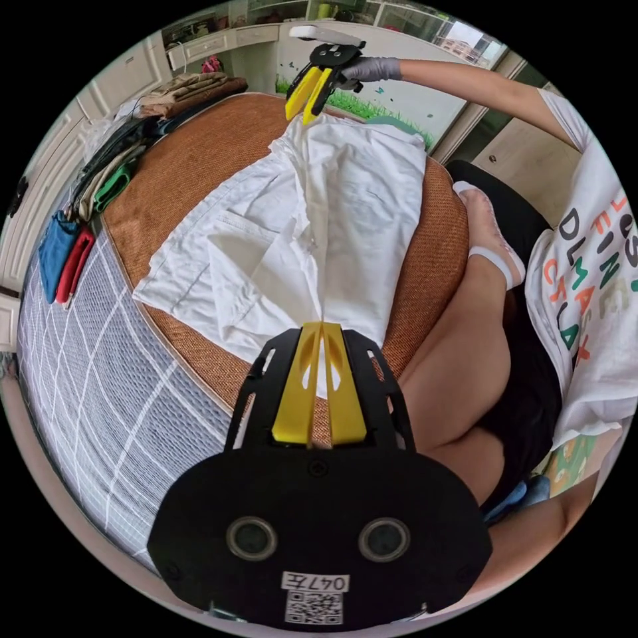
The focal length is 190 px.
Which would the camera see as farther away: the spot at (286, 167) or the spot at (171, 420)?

the spot at (286, 167)

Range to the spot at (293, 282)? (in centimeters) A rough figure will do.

30 centimetres

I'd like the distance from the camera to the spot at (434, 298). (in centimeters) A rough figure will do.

33 centimetres

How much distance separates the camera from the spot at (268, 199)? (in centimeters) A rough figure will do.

33 centimetres

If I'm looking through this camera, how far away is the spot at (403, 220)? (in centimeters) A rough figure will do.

34 centimetres

